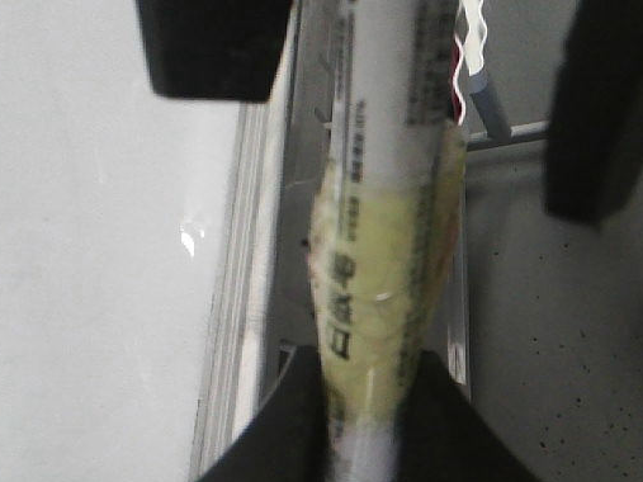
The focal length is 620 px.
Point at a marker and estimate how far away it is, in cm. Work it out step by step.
Pixel: (386, 258)
Edges: (309, 229), (451, 244)
Apparent span = √((451 − 309)² + (244 − 229)²) = 143 px
Physical span ≈ 1.9 cm
Depth = focal length × physical span ÷ apparent span = 620 × 1.9 ÷ 143 = 8.2 cm
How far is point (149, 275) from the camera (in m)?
0.20
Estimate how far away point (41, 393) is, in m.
0.17
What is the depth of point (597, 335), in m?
0.98
